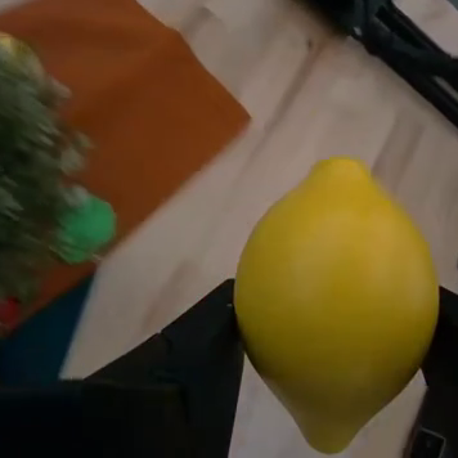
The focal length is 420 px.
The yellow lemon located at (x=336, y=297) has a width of 4.5 centimetres.
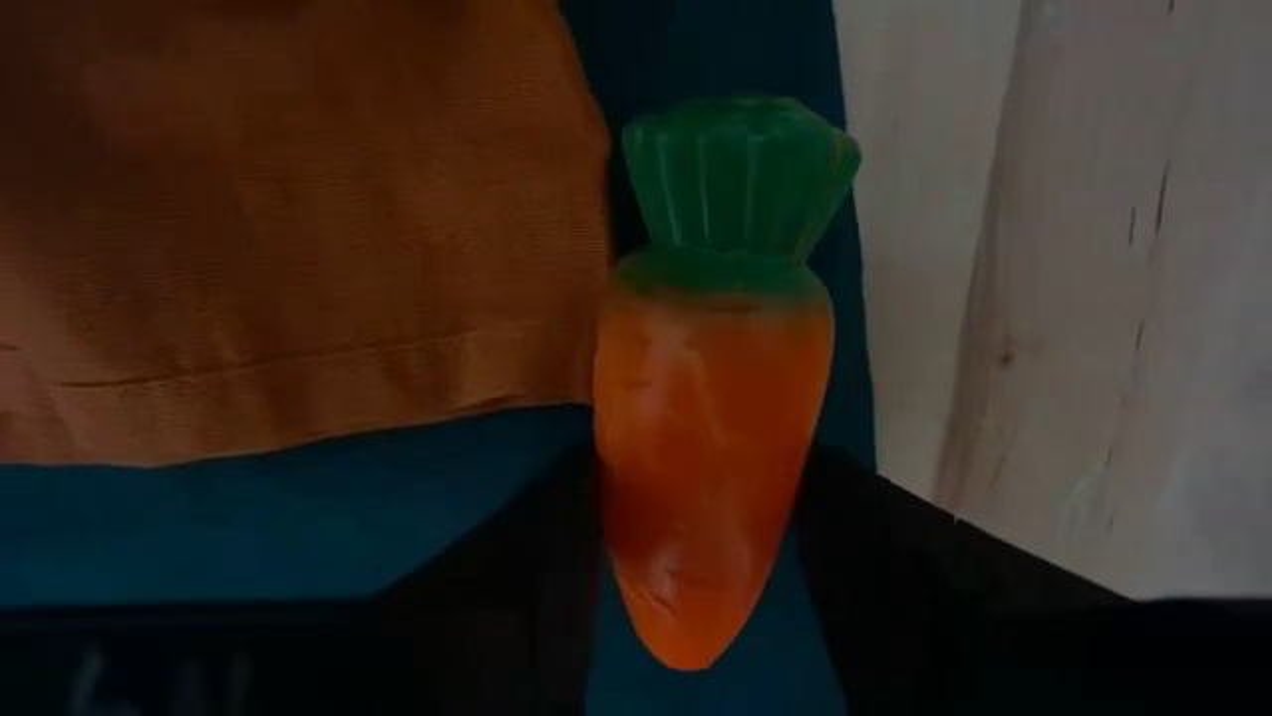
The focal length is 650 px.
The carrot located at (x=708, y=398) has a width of 3.3 centimetres.
